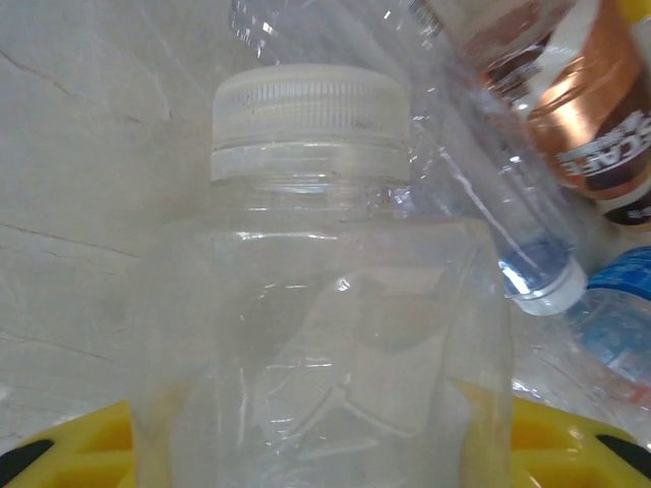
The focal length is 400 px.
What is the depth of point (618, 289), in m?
0.191
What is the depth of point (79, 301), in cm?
14.2
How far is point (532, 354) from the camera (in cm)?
22.3
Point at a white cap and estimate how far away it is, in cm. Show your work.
Pixel: (566, 290)
Edge pixels: (528, 313), (584, 273)
Apparent size = √((584 − 528)² + (313 − 273)²) = 69 px
True size ≈ 3.0 cm
Depth = focal length × true size ÷ apparent size = 400 × 3.0 ÷ 69 = 17.4 cm
